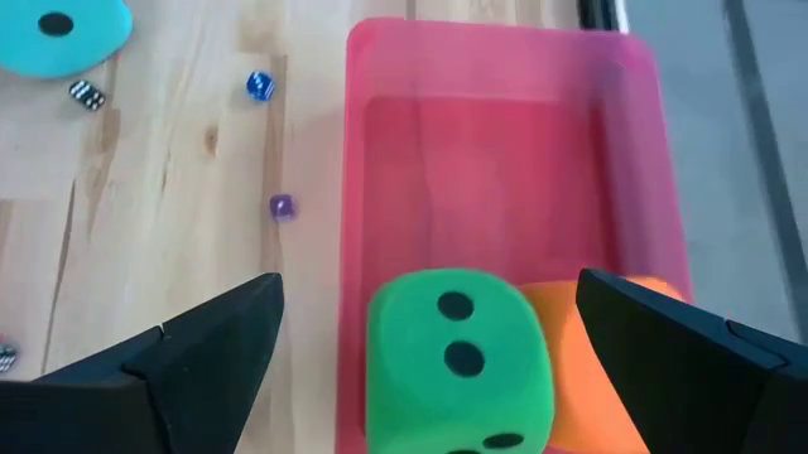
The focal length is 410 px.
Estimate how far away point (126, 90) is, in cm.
27.9
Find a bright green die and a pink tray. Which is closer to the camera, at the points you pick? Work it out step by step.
Bright green die: pixel (458, 357), depth ≈ 17.7 cm
Pink tray: pixel (509, 177), depth ≈ 29.3 cm
Depths: 17.7 < 29.3
Answer: bright green die
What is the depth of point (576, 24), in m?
0.329
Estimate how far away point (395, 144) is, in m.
0.290
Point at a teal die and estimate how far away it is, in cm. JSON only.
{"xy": [63, 35], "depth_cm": 24.8}
